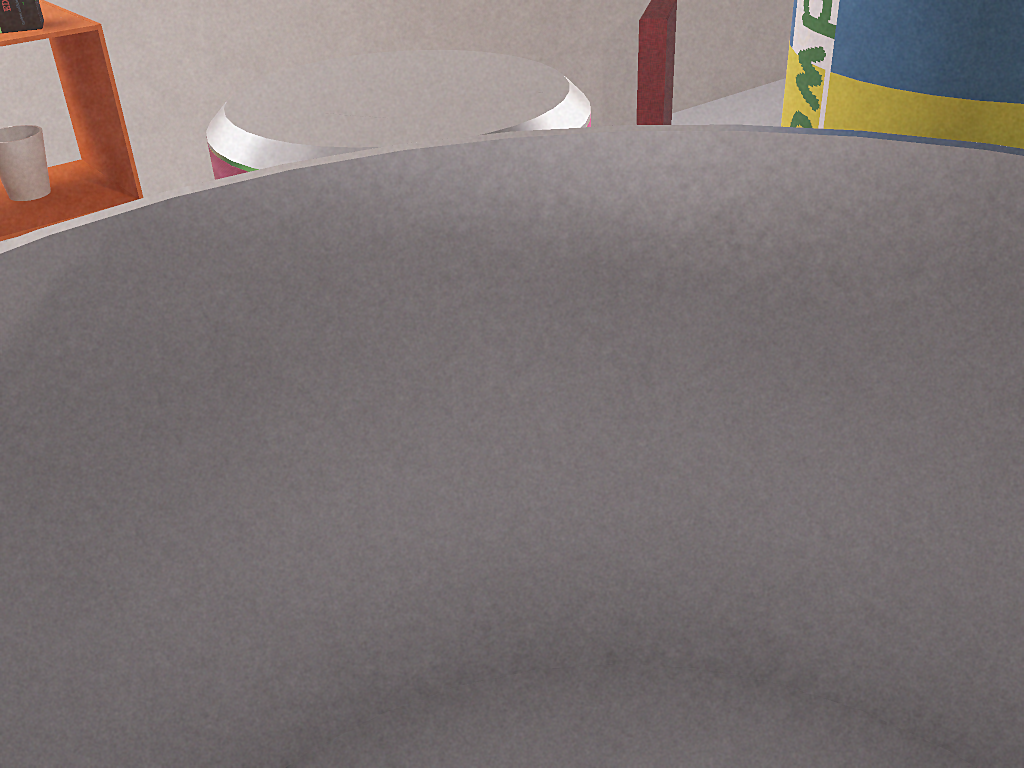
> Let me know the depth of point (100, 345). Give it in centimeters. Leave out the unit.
14
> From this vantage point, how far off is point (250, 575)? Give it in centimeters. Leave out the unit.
17
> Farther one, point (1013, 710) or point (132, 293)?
point (1013, 710)
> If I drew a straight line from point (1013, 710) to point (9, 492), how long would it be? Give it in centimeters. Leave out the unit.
16
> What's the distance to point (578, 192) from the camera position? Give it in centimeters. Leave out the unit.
16
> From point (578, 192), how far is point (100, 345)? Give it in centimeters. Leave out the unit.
7
